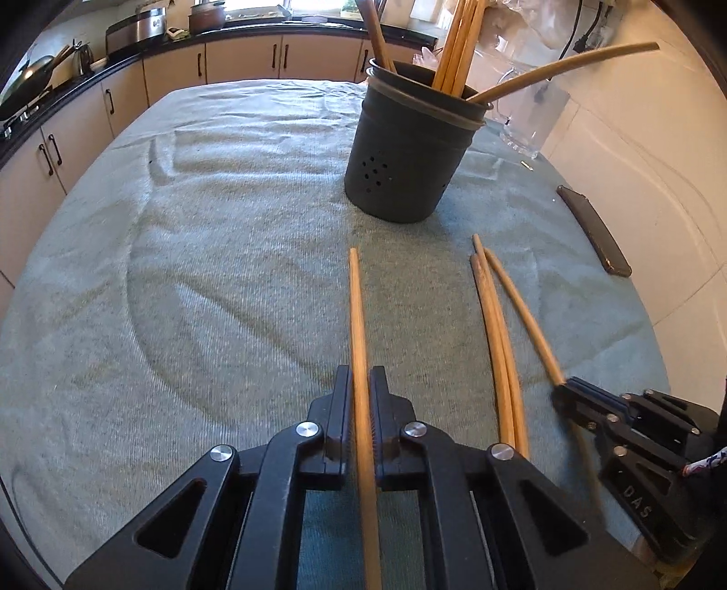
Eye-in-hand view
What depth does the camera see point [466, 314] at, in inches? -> 6.4 inches.
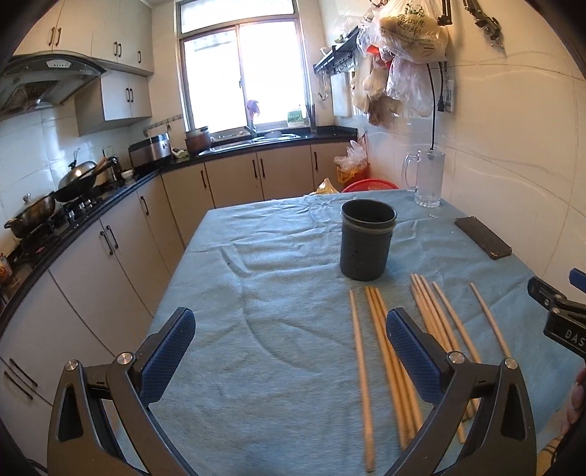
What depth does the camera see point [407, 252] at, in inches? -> 14.7 inches.
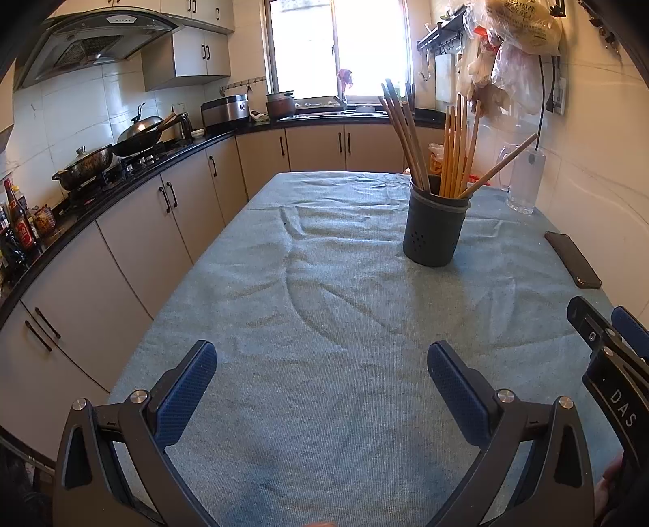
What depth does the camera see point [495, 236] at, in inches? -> 14.1 inches.
